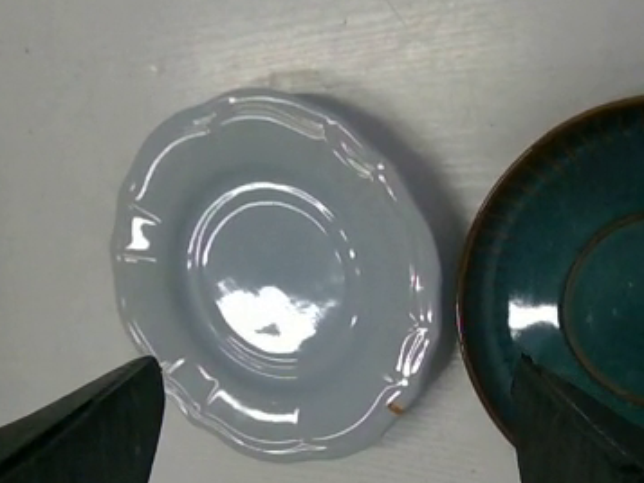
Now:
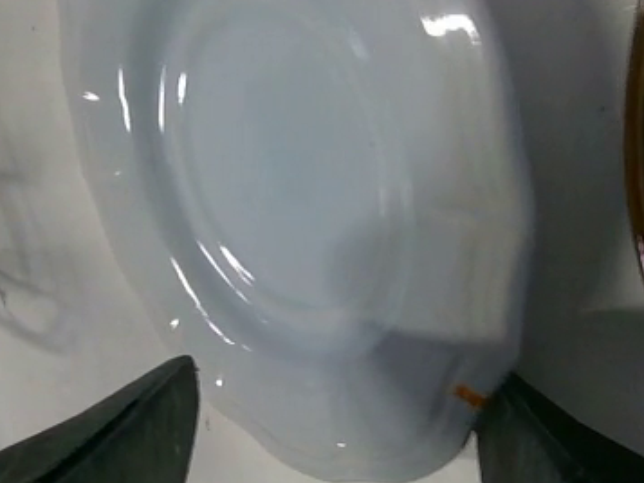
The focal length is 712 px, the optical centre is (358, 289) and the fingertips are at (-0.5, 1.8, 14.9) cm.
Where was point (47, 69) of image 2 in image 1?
[31, 163]
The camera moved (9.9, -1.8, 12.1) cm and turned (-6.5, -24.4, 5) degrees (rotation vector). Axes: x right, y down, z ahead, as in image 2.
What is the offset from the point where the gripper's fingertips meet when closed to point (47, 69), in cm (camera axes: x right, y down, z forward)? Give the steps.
Same point in image 1: (31, 163)
Lens distortion: small
With the camera's turn undone = (31, 163) rotated by (6.5, 24.4, -5) degrees = (339, 107)
Shift in x = 339 - 47 = 292 px
Pixels from centre = 339 - 358 = -19 px
Depth = (focal length * move right - pixels from centre * move ahead) / shift = (712 * 9.9 - (-19) * 12.1) / 292 = (7048.8 - (-229.9)) / 292 = 7278.7 / 292 = 24.9 cm
Right of the camera: about -11.0 cm
Down from the camera: about -7.8 cm
Offset = (right, down, depth) - fingertips = (-11.0, -7.8, 24.9) - (-0.5, 1.8, 14.9) = (-10.5, -9.6, 10.0) cm
Between the fingers? no
